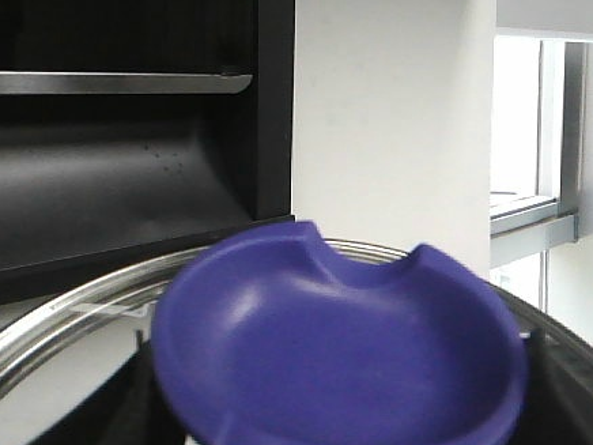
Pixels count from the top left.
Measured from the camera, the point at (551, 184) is 1.634 metres away.
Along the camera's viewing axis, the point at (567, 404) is 0.089 metres out.
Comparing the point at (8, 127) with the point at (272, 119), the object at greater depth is the point at (272, 119).
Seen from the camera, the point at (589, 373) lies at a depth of 0.177 metres.
